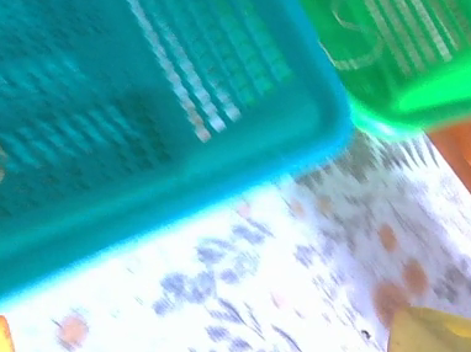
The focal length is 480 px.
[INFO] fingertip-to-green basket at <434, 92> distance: 42.8cm
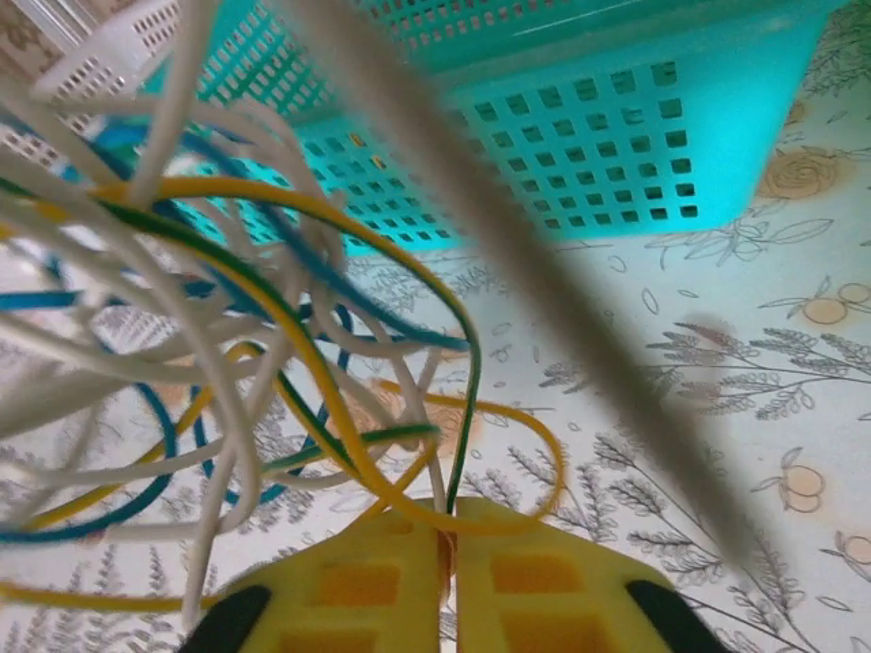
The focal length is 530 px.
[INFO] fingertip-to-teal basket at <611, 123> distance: 13.0cm
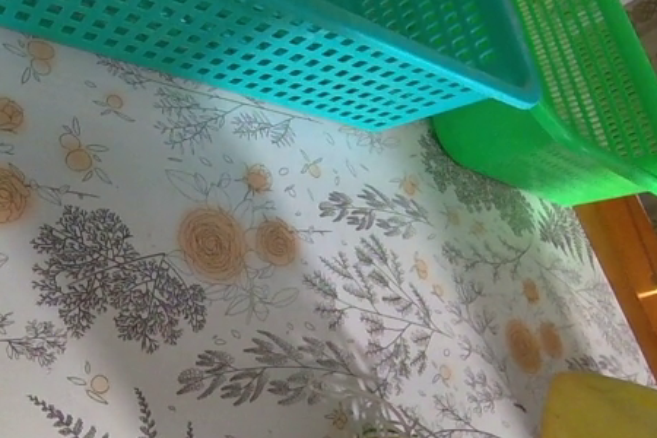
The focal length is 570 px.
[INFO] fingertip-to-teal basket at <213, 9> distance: 19.7cm
